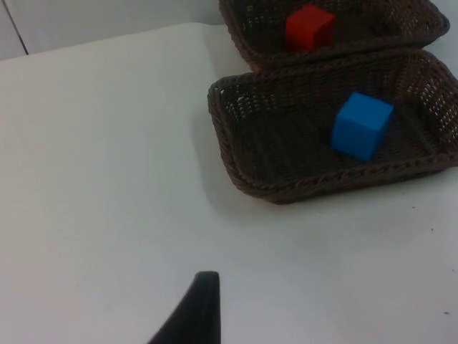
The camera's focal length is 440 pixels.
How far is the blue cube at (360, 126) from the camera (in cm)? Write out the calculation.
Actual size ≈ 6.9 cm
Endpoints: (349, 154), (372, 97)
Apparent size = sqrt((372 - 349)^2 + (154 - 97)^2) = 61 px
Distance from the camera = focal length * actual size / apparent size = 440 * 6.9 / 61 = 49.8 cm
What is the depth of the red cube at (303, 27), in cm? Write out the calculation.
Actual size ≈ 6.7 cm
Endpoints: (286, 27), (334, 27)
Apparent size = 334 - 286 = 48 px
Distance from the camera = focal length * actual size / apparent size = 440 * 6.7 / 48 = 61.4 cm
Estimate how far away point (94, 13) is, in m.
0.685
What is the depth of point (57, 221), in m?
0.490
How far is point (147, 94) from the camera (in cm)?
63.0
